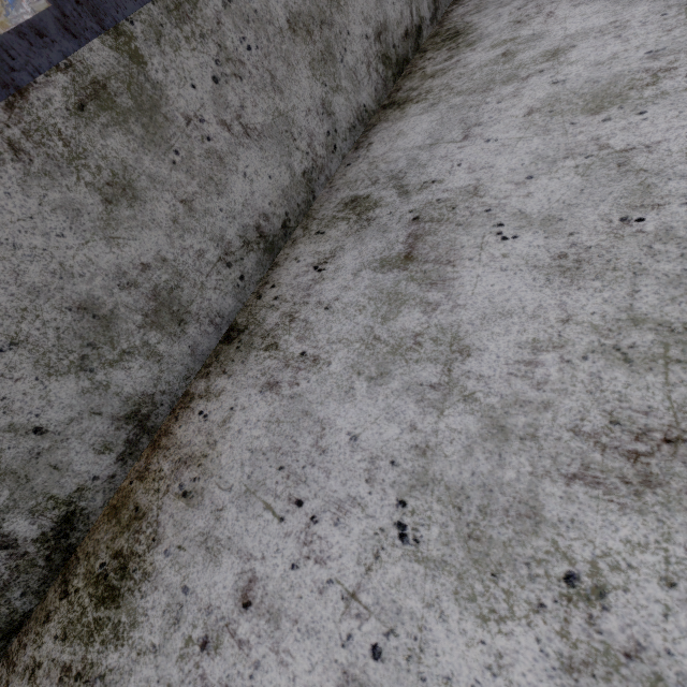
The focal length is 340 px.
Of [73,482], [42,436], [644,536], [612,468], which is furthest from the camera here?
[73,482]

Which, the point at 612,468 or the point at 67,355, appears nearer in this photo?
the point at 612,468

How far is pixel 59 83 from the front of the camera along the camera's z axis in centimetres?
83

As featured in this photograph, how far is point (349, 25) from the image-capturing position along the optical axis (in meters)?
1.63

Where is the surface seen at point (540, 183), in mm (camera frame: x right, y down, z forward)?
(619, -504, 1079)

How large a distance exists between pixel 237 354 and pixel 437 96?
1.61 m

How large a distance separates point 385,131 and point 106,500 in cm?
193

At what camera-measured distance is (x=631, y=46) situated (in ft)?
4.22

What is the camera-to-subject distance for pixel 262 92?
4.25 feet

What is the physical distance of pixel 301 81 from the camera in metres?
1.44

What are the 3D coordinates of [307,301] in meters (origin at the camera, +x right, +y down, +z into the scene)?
(-0.13, -0.15, 1.22)

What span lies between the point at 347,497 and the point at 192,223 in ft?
3.22

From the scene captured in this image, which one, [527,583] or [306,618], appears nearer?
[527,583]

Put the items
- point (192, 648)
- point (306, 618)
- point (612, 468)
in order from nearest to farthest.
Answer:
point (612, 468) < point (306, 618) < point (192, 648)

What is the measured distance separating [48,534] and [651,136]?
6.71ft

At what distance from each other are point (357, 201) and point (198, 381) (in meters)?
0.97

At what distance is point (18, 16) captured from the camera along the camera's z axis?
61.1 feet

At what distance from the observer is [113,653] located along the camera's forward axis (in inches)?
31.0

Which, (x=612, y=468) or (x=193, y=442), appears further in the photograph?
(x=193, y=442)

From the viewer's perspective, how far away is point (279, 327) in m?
1.20

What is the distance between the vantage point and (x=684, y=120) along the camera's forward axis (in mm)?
985

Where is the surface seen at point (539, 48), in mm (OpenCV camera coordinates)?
(892, -1342, 1564)

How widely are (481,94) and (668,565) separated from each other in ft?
5.84
